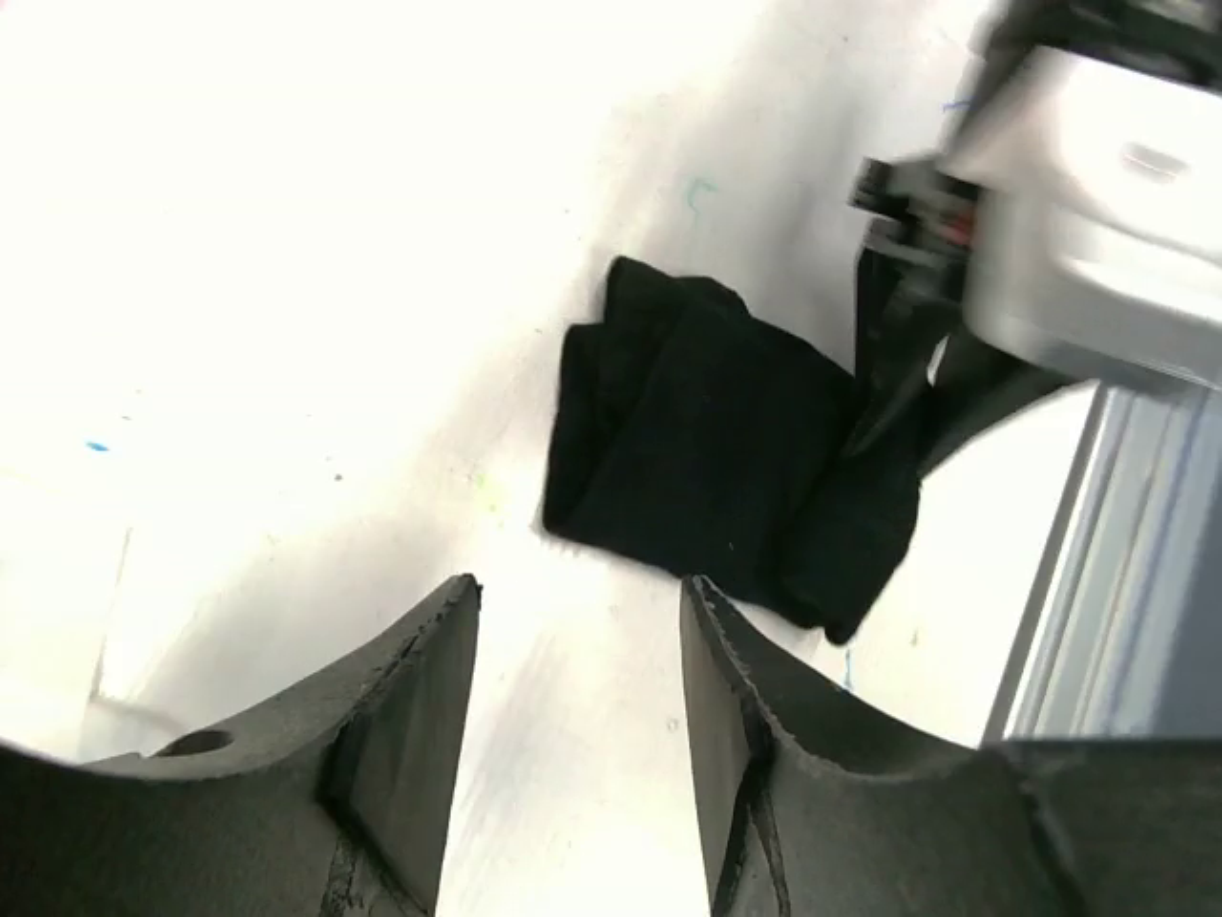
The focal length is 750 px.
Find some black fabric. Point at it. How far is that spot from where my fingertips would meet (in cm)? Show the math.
Where the fingertips would meet: at (582, 587), depth ≈ 14.8 cm
Black fabric: at (707, 421), depth ≈ 26.2 cm
Ahead = object depth − fingertip depth = 26.2 − 14.8 = 11.4 cm
Right of the fingertips ≈ 3.8 cm
Down from the fingertips ≈ -4.0 cm
Distance = √(ahead² + right² + down²) = √(11.4² + 3.8² + (-4.0)²) = 12.7 cm
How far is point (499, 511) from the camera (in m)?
0.25
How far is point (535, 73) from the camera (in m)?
0.26
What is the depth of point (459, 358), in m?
0.25
